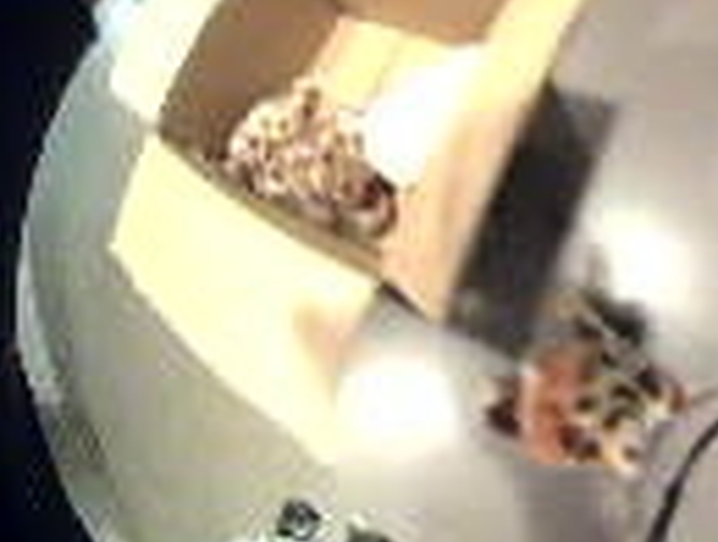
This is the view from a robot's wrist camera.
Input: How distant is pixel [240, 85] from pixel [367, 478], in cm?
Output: 38.2 cm.
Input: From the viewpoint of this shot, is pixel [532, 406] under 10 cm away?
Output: No.
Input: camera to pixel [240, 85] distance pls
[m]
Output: 0.424 m.
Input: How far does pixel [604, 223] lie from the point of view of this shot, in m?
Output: 0.316 m.
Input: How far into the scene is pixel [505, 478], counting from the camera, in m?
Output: 0.348 m.
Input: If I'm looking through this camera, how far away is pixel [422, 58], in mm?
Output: 409 mm.
